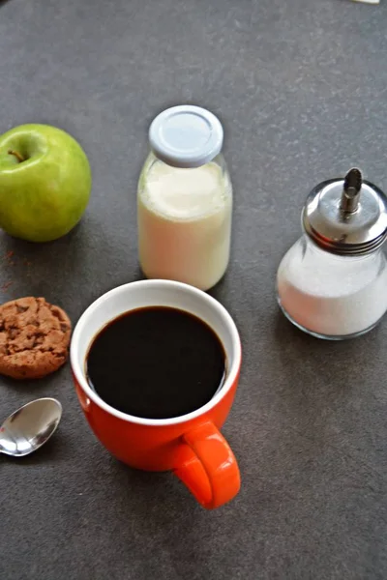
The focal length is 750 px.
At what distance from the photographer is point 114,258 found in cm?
83

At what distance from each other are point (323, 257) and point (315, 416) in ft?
0.51

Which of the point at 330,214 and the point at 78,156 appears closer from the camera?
the point at 330,214

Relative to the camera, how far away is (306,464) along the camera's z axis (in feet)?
2.29

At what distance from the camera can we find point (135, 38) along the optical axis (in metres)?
1.02

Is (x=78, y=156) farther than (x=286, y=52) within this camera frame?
No

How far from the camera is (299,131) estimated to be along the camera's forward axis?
0.93 m

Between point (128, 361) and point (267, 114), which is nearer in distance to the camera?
point (128, 361)

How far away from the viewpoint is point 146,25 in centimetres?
103

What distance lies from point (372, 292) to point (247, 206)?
200mm

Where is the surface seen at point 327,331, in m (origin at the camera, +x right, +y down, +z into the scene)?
(0.14, 0.04, 0.76)

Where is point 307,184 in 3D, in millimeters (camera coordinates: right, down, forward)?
(135, -126, 888)

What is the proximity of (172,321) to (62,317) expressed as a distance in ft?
0.47

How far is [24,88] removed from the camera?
97 centimetres

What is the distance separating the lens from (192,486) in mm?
607

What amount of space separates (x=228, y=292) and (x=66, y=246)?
0.19 metres

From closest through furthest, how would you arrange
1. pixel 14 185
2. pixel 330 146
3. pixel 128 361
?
pixel 128 361
pixel 14 185
pixel 330 146

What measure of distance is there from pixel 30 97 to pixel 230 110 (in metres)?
0.26

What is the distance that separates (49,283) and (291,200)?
11.6 inches

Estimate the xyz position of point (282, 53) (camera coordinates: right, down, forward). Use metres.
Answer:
(0.12, -0.32, 1.01)

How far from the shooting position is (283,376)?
75 cm

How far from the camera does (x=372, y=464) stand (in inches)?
27.5

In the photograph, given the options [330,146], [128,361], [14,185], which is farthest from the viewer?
[330,146]
